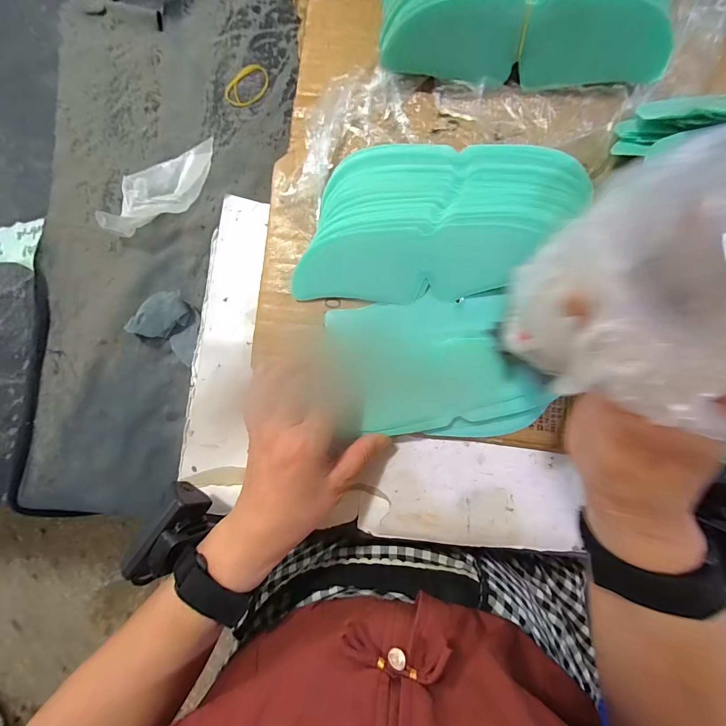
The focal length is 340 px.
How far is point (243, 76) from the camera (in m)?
0.339
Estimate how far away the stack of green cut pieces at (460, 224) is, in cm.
28.9
